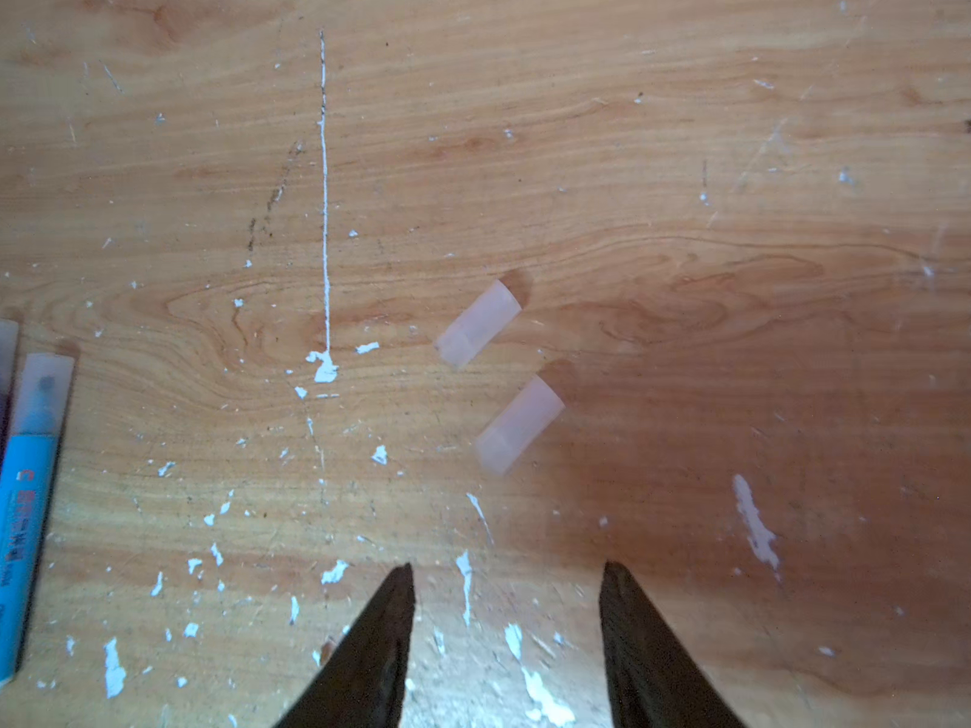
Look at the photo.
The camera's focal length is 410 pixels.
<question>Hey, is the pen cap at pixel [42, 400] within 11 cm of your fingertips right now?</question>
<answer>no</answer>
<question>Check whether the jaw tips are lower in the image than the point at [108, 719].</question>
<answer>No.</answer>
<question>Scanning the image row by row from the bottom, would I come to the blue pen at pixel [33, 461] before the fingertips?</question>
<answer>No.</answer>
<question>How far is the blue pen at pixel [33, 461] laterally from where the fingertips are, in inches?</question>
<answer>It's 8.4 in to the left.</answer>
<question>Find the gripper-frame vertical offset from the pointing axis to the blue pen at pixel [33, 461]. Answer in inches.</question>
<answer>It's 1.5 in down in the gripper's frame.</answer>
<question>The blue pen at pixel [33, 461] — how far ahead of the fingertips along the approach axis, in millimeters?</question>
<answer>84 mm ahead.</answer>
